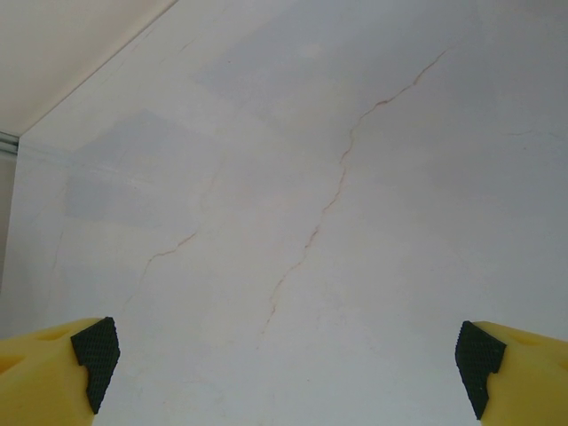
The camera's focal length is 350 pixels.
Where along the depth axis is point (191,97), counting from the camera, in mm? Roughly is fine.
351 mm

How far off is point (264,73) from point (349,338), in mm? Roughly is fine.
221 mm

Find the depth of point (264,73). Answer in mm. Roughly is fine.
297 mm

